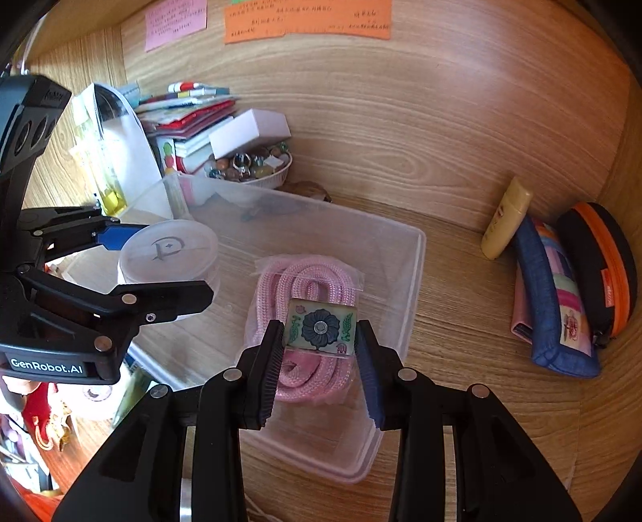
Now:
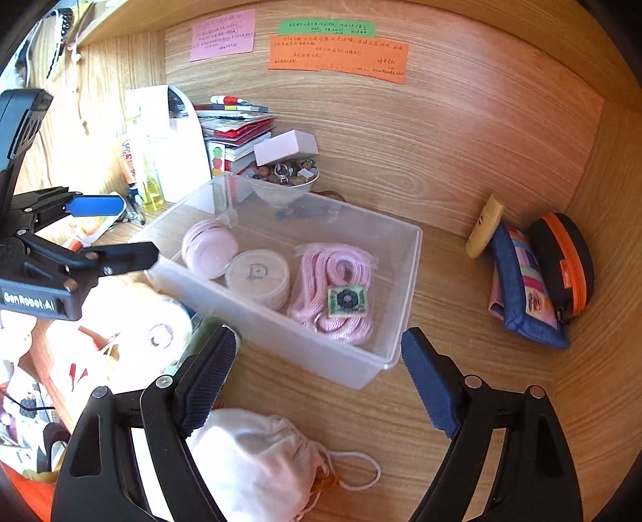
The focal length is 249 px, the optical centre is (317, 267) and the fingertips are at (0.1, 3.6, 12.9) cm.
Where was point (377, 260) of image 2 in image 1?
[364, 276]
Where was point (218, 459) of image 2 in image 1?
out of view
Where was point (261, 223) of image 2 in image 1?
[222, 228]
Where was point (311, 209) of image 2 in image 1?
[283, 206]
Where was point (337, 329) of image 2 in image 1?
[303, 384]
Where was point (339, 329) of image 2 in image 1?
[306, 384]
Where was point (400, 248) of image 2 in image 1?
[397, 254]
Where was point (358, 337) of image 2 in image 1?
[331, 392]
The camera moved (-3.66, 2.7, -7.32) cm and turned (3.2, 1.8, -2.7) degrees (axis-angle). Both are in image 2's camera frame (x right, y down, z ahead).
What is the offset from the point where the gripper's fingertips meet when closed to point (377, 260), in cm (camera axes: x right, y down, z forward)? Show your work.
Match in image 1: (364, 276)
Lens distortion: small
With the camera's turn undone = (364, 276) rotated by (-3.2, -1.8, 2.7) degrees = (355, 292)
Parallax in y = 292 - 260 = 32 px
Pixels from centre = 292 - 267 = 25 px
Depth = (focal length · move down - pixels from centre · move ahead) / parallax = (249 · 2.7 - 25 · (-7.32)) / 32 = (672.3 - (-183)) / 32 = 855.3 / 32 = 26.7 cm
Right of the camera ≈ 6.6 cm
Down from the camera ≈ -0.7 cm
From the fingertips = (right, down, depth) - fingertips = (6.6, -0.7, 26.7) - (0.1, 3.6, 12.9) = (6.5, -4.3, 13.8) cm
If I closed now, would that point be between the fingertips? no
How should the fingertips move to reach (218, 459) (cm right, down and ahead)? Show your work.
Match in image 1: out of view, so can't triangulate
Depth by eye ≈ 11.5 cm
Right of the camera ≈ -6.4 cm
Down from the camera ≈ 12.5 cm
From the fingertips = (right, down, depth) - fingertips = (-6.4, 12.5, 11.5) - (0.1, 3.6, 12.9) = (-6.5, 8.9, -1.4) cm
If I closed now, would that point be between the fingertips? no
